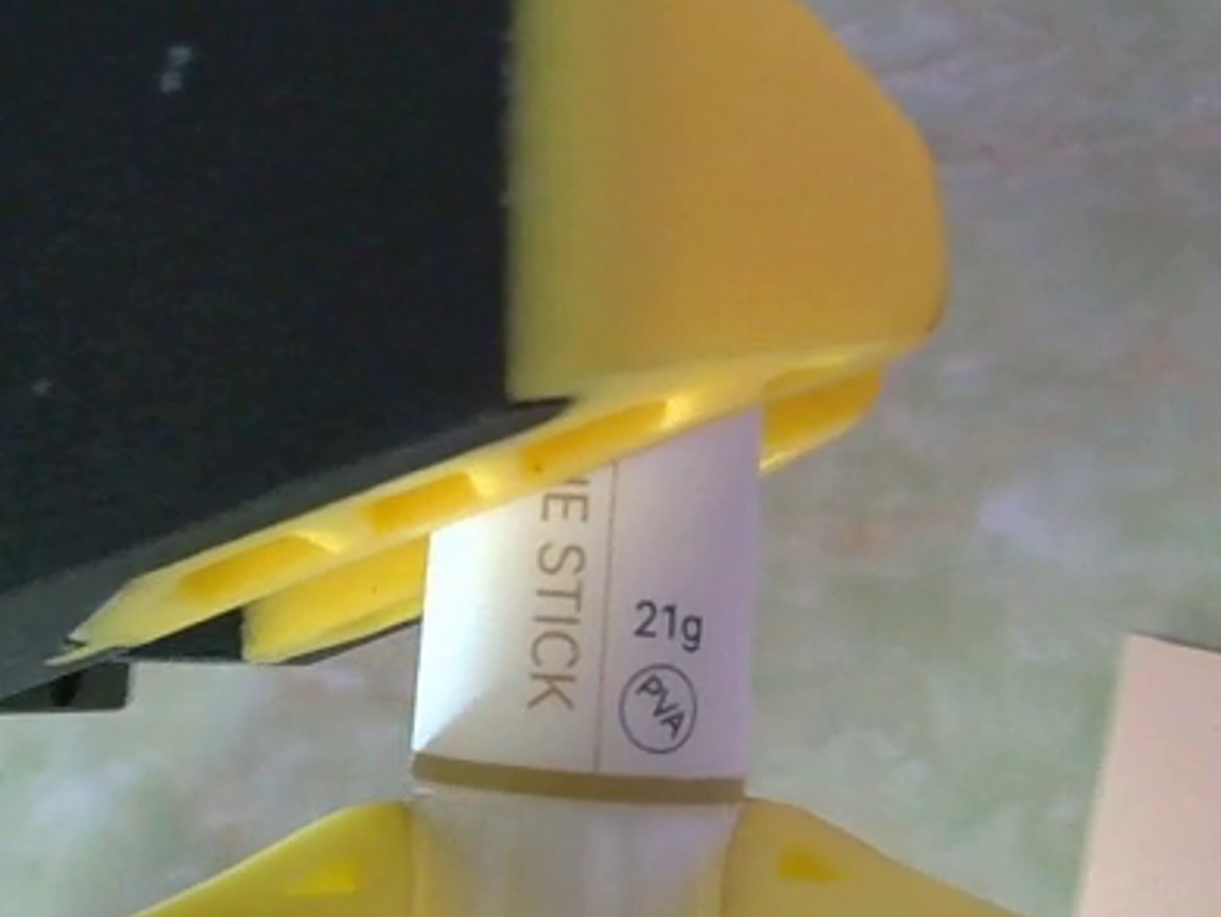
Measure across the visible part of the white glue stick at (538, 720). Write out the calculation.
True size ≈ 2.3 cm
Endpoints: (415, 714), (747, 731)
Apparent size = sqrt((747 - 415)^2 + (731 - 714)^2) = 332 px
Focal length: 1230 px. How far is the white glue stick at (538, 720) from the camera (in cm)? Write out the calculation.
Depth = focal length * true size / apparent size = 1230 * 2.3 / 332 = 8.5 cm
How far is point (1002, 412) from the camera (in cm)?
34.4
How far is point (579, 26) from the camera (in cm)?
6.5
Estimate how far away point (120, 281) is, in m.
0.062
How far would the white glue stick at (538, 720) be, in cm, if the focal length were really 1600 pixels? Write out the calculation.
Depth = focal length * true size / apparent size = 1600 * 2.3 / 332 = 11.1 cm
